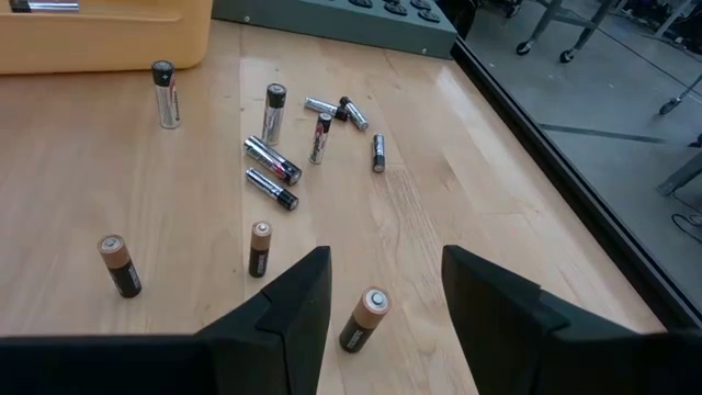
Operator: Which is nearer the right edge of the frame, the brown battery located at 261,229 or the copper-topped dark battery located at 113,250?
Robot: the brown battery
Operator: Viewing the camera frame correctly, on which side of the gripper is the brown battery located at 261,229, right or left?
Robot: left
